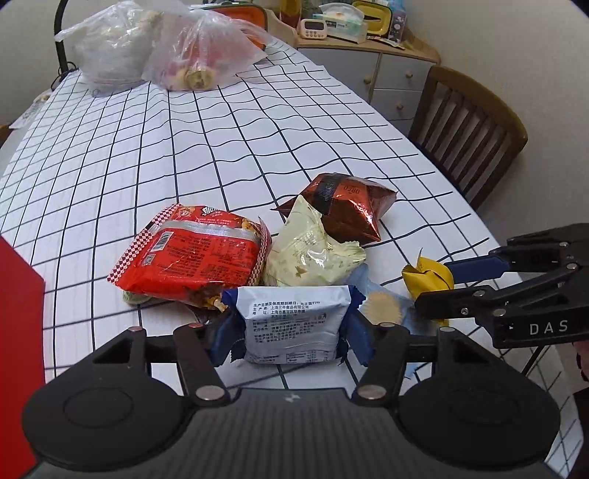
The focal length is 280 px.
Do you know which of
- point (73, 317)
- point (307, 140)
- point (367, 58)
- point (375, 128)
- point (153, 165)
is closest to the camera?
point (73, 317)

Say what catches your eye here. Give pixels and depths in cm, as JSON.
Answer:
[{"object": "drawer cabinet", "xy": [390, 81], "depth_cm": 76.5}, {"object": "cream bag", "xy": [313, 254], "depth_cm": 17.1}, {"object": "red noodle packet", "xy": [194, 254], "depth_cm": 17.5}, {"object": "copper-brown bag", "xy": [346, 206], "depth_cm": 18.8}, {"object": "wooden chair", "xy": [471, 129], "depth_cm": 74.0}, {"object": "white-and-blue packet", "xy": [290, 310], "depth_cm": 12.7}]

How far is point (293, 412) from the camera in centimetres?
5.3

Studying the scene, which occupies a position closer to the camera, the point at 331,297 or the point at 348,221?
the point at 331,297

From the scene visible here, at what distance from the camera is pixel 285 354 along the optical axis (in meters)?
0.143

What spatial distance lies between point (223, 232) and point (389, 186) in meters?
0.196

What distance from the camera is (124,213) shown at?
245mm

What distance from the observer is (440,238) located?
255 millimetres

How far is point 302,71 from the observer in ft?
1.608

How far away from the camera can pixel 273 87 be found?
434 millimetres

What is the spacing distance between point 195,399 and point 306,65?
0.632 meters

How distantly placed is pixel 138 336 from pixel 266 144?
0.930 feet

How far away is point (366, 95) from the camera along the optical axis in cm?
78.7

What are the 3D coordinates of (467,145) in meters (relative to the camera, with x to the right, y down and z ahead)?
(0.604, -0.342, 0.759)

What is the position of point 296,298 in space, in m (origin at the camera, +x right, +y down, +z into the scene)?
(0.002, 0.026, 0.130)

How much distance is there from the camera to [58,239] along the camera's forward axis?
218mm

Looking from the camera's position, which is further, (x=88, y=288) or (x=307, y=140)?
(x=307, y=140)

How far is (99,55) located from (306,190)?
0.540m
